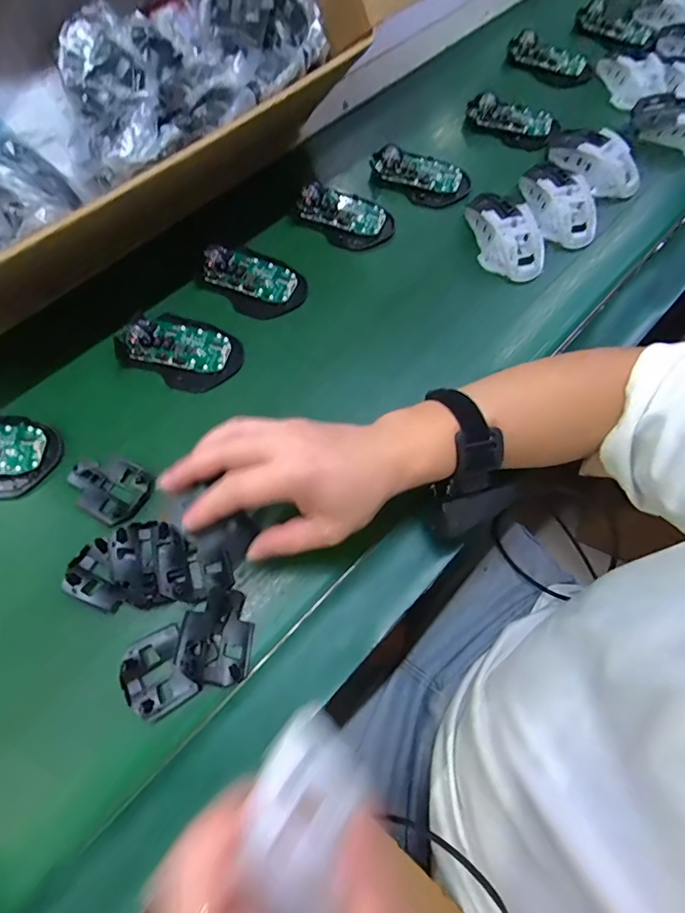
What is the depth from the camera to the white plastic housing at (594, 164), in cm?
56.3
